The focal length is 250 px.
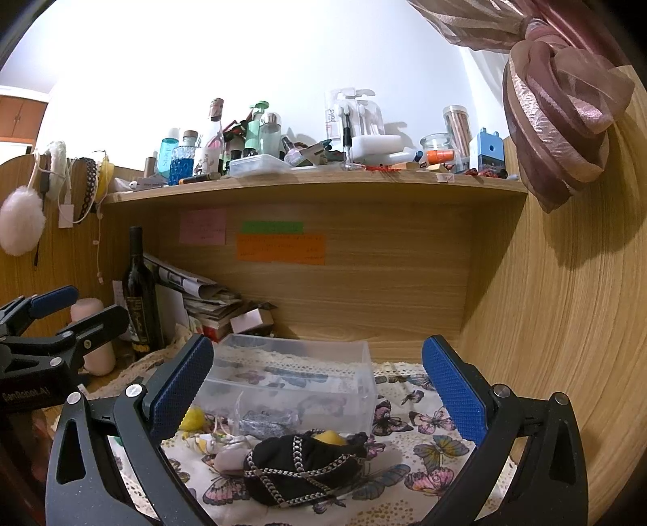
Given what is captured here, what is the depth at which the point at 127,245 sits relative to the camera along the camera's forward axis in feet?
1.562

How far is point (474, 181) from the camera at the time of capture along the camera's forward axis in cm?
25.3

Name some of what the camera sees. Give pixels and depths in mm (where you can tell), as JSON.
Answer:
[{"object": "tied curtain", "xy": [558, 121]}, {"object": "silvery bag", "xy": [267, 419], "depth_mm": 252}]

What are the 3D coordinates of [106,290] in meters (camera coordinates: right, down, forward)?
(-0.468, 0.047, 0.402)

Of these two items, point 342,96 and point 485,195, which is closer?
point 485,195

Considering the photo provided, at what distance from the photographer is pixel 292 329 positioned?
21.94 inches

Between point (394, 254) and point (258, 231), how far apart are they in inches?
11.75

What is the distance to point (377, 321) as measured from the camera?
1.714 ft

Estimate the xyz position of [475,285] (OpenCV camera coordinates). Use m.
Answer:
(0.310, 0.033, 0.425)

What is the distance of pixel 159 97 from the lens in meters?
0.547

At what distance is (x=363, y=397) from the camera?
26.8 cm

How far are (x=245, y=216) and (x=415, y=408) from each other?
510 millimetres

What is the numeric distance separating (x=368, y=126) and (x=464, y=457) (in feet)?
1.858

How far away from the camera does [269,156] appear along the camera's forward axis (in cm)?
27.8

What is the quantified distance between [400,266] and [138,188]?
0.541m

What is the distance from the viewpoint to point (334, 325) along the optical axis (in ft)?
1.773

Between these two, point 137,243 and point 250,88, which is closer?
point 137,243

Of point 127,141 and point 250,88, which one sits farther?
point 127,141
